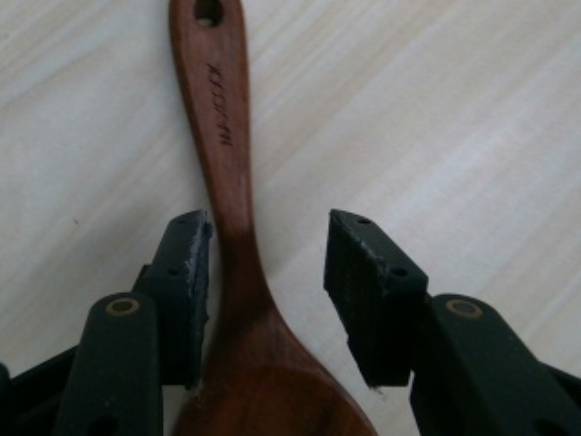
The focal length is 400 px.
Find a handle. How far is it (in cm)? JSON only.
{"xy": [206, 20], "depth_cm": 13.2}
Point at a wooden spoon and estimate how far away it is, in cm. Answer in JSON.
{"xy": [269, 395], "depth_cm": 10.4}
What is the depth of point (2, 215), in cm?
12.6
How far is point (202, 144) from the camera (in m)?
0.128
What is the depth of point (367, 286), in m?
0.079
